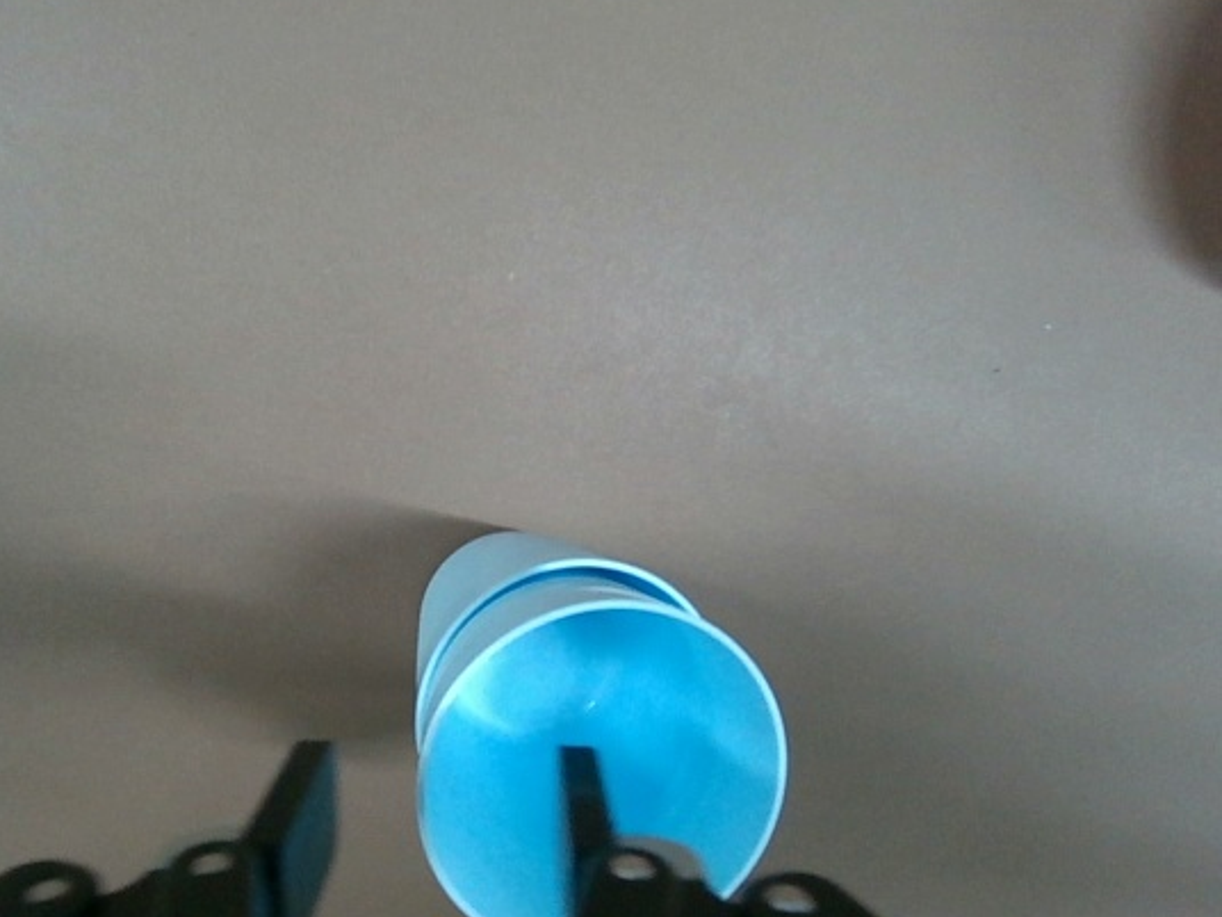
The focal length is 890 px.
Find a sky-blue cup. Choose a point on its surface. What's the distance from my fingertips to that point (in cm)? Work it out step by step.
Where the fingertips would meet: at (444, 825), depth ~ 16.4 cm
Sky-blue cup: at (550, 646), depth ~ 26.6 cm
Ahead = object depth - fingertip depth = 26.6 - 16.4 = 10.2 cm
Right of the fingertips ~ 2.6 cm
Down from the fingertips ~ -1.6 cm
Total distance = sqrt(ahead**2 + right**2 + down**2) = sqrt(10.2**2 + 2.6**2 + (-1.6)**2) = 10.6 cm
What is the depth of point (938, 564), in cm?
31.2
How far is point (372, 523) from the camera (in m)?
0.274
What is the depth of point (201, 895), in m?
0.110
